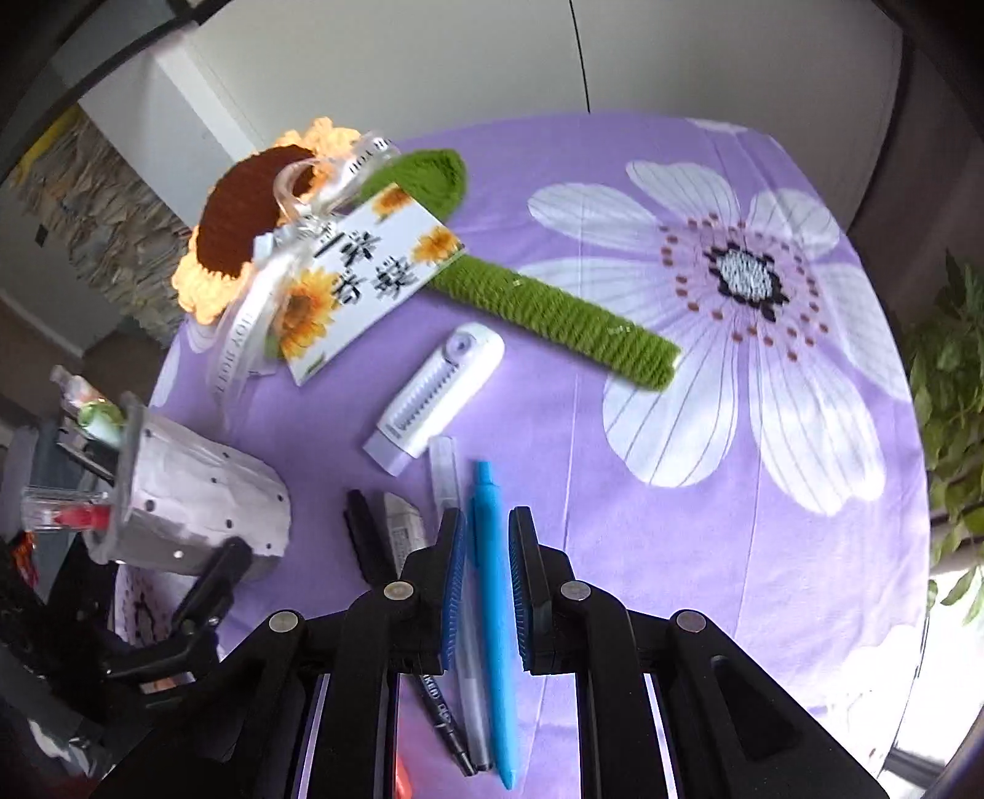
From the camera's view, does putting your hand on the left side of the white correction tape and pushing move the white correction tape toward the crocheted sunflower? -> no
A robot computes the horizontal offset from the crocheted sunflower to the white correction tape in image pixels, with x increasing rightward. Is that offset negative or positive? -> positive
